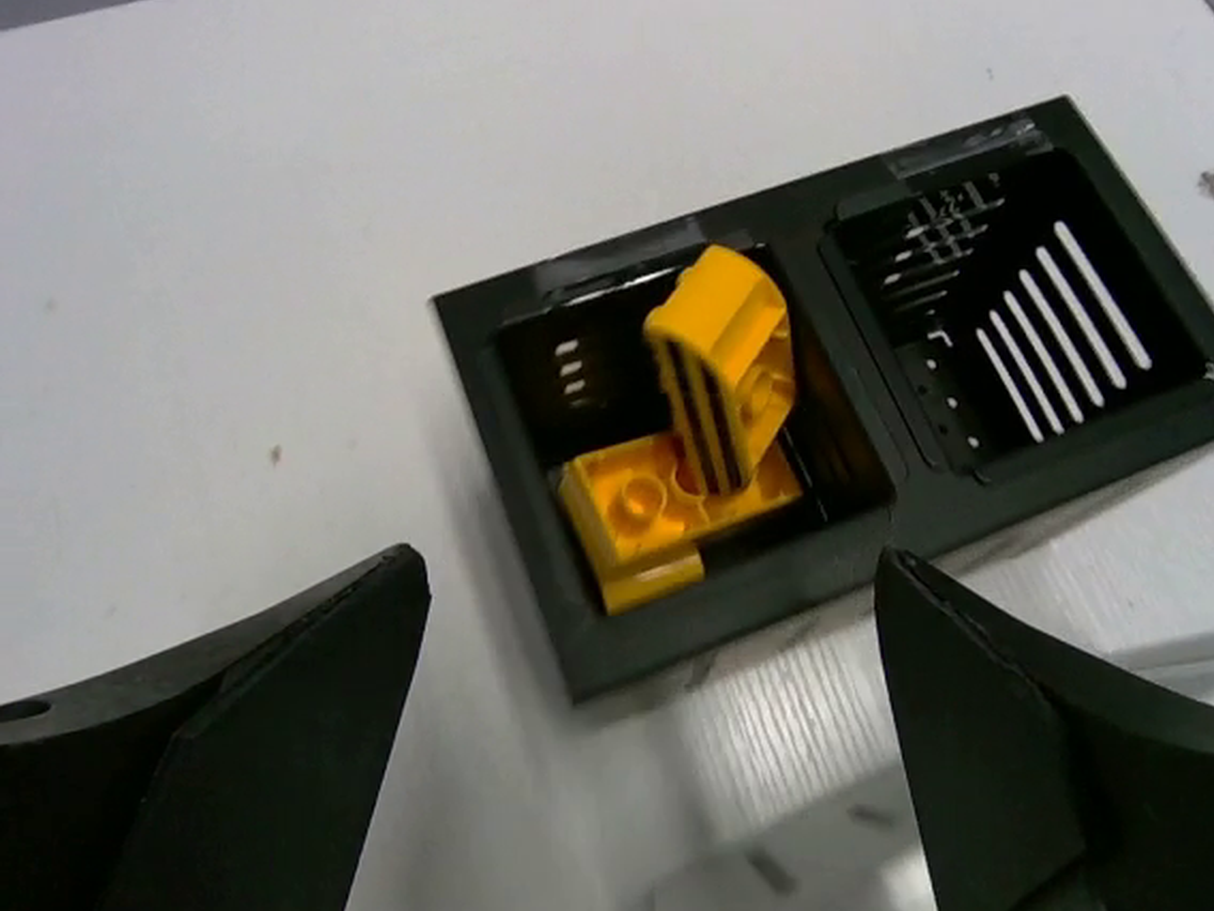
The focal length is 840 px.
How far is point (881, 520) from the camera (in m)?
0.193
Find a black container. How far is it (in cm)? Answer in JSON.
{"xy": [1009, 345], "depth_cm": 29.2}
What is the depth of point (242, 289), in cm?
35.1
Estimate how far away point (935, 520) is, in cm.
19.4
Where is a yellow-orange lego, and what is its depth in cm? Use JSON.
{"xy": [719, 334], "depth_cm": 19.7}
